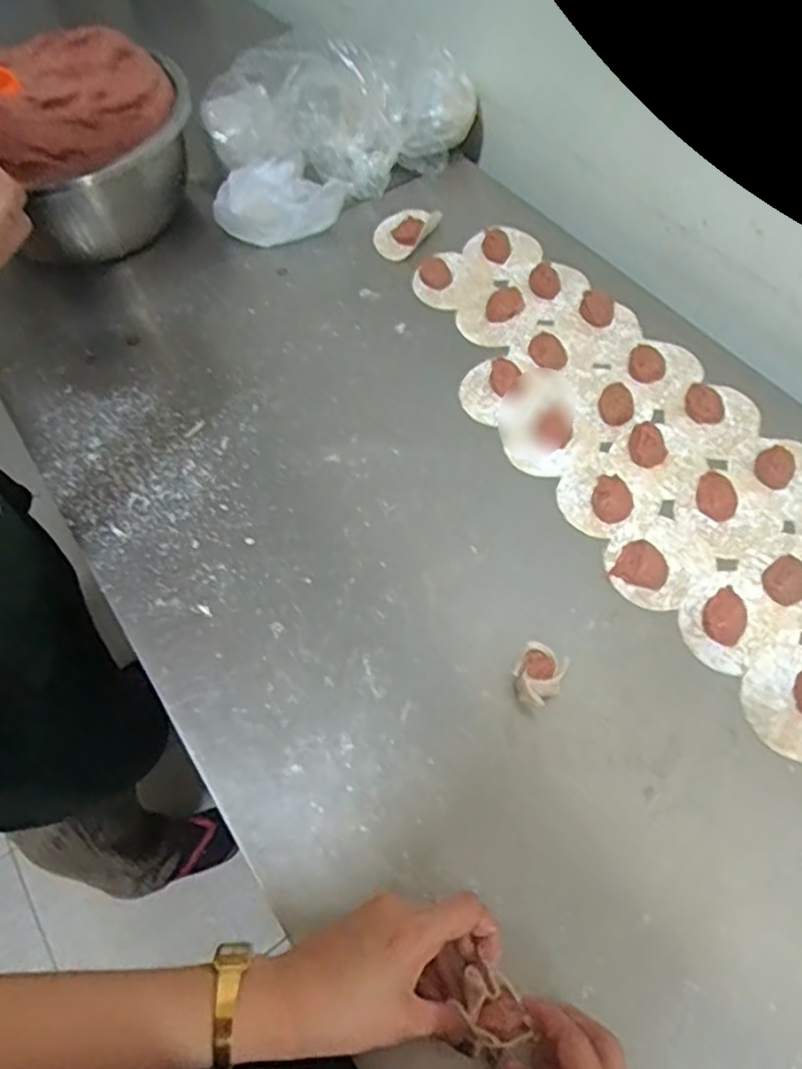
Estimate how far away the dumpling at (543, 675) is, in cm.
49.7
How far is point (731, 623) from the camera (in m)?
0.513
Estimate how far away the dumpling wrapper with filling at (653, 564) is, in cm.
55.0
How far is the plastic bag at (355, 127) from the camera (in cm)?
77.4
